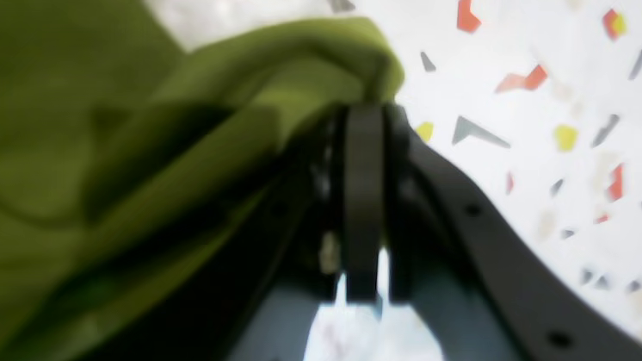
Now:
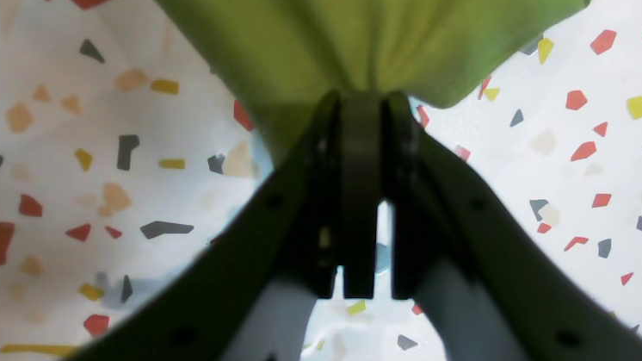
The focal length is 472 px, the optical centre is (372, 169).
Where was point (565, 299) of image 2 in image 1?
on the gripper
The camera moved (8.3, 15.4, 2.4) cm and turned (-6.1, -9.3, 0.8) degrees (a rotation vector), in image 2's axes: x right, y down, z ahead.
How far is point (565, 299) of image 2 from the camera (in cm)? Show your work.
Same point in image 1: it moves with the camera, so can't triangulate
Estimated depth ≈ 6.4 cm
